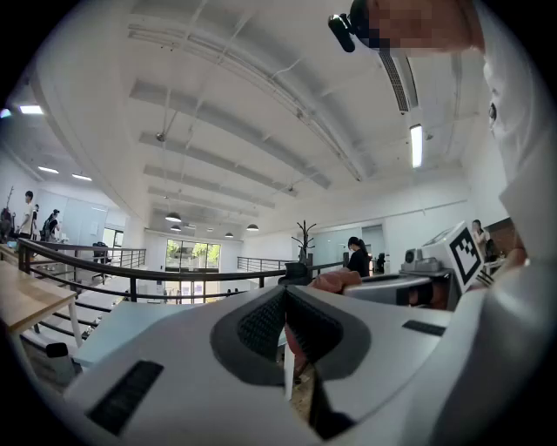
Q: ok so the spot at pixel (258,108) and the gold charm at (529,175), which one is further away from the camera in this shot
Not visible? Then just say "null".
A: null
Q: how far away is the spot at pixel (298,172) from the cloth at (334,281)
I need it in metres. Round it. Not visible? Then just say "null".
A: 3.8
